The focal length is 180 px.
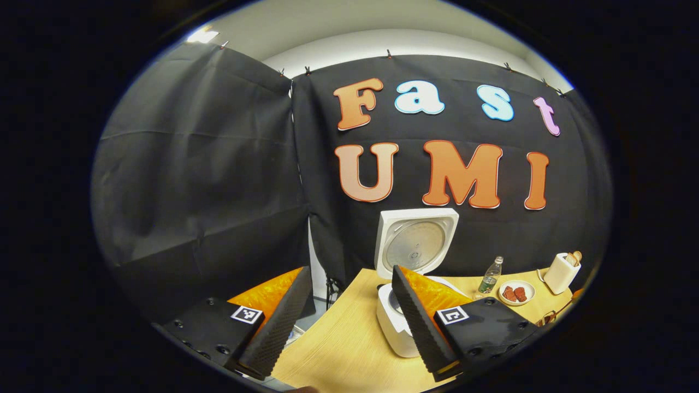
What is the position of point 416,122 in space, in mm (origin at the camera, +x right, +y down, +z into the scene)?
(292, -378, 655)

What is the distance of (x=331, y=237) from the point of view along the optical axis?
1.05m

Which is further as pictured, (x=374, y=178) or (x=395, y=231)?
(x=374, y=178)

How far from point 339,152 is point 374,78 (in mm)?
501

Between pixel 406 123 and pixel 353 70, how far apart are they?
1.633 ft

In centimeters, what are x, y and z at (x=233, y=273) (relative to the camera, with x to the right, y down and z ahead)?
(-45.3, 33.0, 51.5)

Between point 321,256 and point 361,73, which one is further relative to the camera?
point 321,256

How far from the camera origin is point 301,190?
3.289 ft

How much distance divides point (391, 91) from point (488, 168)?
59.7cm

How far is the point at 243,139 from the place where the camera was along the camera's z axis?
621 millimetres

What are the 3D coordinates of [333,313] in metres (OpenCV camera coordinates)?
(-0.056, 0.459, 0.490)

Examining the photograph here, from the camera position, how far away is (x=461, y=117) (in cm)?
56.7

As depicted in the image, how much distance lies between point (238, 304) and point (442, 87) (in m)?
0.97

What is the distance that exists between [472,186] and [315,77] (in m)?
1.10

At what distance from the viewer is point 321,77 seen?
80.8cm

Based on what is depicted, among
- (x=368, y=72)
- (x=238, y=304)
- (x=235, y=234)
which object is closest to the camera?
(x=238, y=304)

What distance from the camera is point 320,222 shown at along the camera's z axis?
103.0cm

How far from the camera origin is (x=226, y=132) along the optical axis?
0.54 metres

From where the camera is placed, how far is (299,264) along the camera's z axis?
93.3cm

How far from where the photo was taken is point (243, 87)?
0.56 meters

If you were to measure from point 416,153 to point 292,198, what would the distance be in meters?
0.68

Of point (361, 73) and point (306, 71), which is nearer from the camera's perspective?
point (361, 73)

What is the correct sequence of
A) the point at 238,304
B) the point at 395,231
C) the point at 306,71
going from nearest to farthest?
the point at 238,304
the point at 395,231
the point at 306,71
